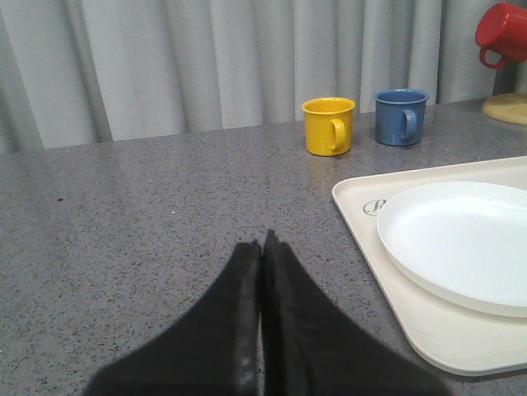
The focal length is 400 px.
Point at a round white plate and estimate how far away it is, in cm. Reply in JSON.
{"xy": [454, 235], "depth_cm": 38.6}
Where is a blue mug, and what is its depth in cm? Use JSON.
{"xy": [399, 107], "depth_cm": 56.4}
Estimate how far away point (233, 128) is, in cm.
73.3
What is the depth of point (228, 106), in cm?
71.8
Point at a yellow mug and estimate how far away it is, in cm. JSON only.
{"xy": [328, 115], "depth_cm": 54.9}
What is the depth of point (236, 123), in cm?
73.3
